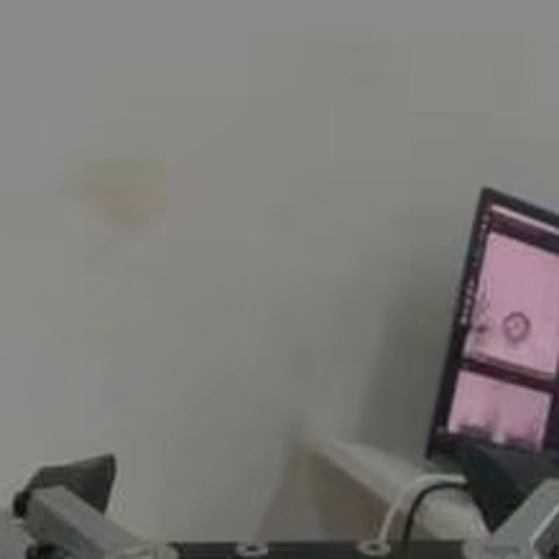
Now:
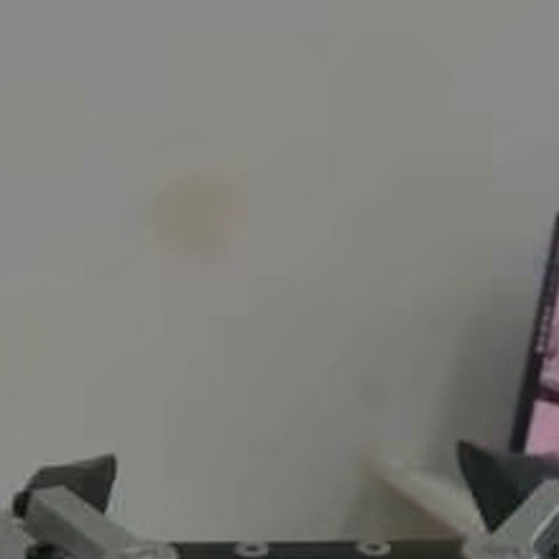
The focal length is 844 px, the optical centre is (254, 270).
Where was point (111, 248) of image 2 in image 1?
[40, 222]
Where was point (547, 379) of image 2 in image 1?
[470, 350]
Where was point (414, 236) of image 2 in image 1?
[343, 210]
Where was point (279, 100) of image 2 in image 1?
[209, 75]
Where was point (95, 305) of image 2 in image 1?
[24, 278]
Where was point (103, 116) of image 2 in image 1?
[31, 88]
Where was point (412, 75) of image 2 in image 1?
[341, 52]
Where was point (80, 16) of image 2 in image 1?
out of view
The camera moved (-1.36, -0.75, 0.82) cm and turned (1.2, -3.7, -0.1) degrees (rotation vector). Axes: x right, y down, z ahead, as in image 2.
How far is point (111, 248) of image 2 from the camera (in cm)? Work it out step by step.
In image 1: (40, 222)
Lens distortion: small
With the camera's turn undone = (40, 222) rotated by (-1.2, 3.7, 0.1) degrees = (97, 240)
Disparity in x = 97 - 111 = -14 px
Pixels from centre = 97 - 254 = -157 px
Depth = (focal length · move right - pixels from centre · move ahead) / disparity = (844 · (-1.36) - (-157) · 0.82) / (-14) = (-1147.84 - (-128.74)) / (-14) = -1019.1 / (-14) = 72.8 cm
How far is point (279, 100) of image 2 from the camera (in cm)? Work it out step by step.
In image 1: (209, 75)
Lens distortion: small
With the camera's turn undone = (209, 75) rotated by (-1.2, 3.7, 0.1) degrees = (264, 94)
Disparity in x = 264 - 279 = -15 px
Pixels from centre = 264 - 254 = 10 px
Depth = (focal length · move right - pixels from centre · move ahead) / disparity = (844 · (-1.36) - 10 · 0.82) / (-15) = (-1147.84 - 8.2) / (-15) = -1156.04 / (-15) = 77.1 cm
